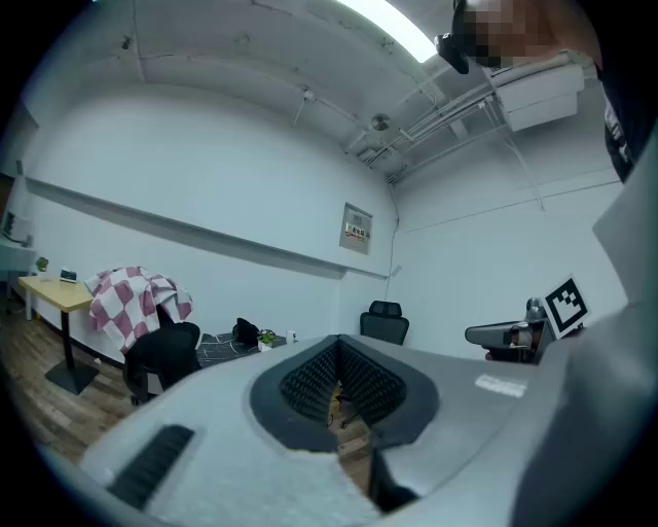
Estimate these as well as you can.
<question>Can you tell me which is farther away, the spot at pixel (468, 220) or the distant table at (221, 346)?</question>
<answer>the spot at pixel (468, 220)</answer>
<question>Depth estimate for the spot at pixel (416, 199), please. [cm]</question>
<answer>approx. 191.8 centimetres</answer>
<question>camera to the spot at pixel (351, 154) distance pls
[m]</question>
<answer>approx. 1.868 metres</answer>
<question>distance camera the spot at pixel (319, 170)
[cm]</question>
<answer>approx. 158.0 centimetres</answer>
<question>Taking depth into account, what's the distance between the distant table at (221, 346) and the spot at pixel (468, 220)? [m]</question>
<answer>approx. 2.384 metres</answer>
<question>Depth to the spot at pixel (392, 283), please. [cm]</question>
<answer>approx. 199.1 centimetres</answer>
